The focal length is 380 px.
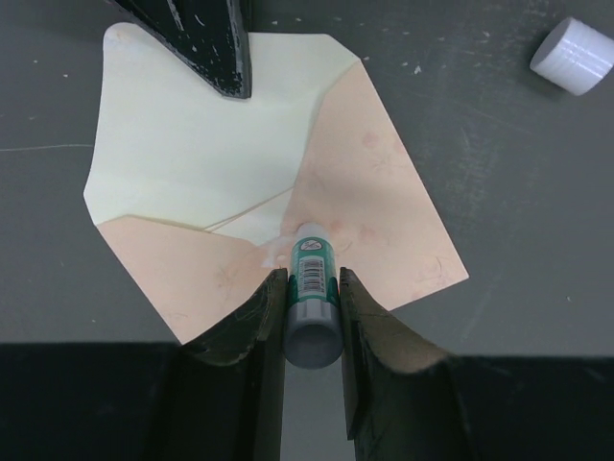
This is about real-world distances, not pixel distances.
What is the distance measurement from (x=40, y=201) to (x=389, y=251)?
0.629ft

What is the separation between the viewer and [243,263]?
7.78 inches

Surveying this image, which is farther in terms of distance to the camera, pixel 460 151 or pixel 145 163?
pixel 145 163

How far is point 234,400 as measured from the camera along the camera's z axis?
63 millimetres

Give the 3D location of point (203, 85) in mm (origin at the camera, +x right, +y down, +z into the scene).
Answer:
(-50, -67, 172)

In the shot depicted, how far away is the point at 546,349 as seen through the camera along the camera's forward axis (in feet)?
0.612

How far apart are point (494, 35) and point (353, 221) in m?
0.097

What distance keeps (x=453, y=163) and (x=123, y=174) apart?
16.3 centimetres

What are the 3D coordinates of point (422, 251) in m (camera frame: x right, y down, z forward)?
(0.053, 0.010, 0.181)

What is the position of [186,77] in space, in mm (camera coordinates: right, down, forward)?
(-58, -71, 172)

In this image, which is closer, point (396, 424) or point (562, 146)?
point (396, 424)

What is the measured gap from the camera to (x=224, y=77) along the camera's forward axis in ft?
0.508

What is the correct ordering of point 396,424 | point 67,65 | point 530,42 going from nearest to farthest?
point 396,424, point 530,42, point 67,65

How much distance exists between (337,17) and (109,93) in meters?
0.114

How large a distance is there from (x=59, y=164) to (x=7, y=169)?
1.30 inches

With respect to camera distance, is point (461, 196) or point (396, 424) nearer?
point (396, 424)

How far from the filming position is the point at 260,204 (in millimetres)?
186

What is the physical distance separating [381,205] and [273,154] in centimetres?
5.6

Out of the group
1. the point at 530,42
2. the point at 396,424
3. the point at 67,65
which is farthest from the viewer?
the point at 67,65

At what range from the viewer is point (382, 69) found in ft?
0.523

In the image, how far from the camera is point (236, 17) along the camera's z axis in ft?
0.440

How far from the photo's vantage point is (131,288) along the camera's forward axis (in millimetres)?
215

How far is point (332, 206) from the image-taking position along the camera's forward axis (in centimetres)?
18.0
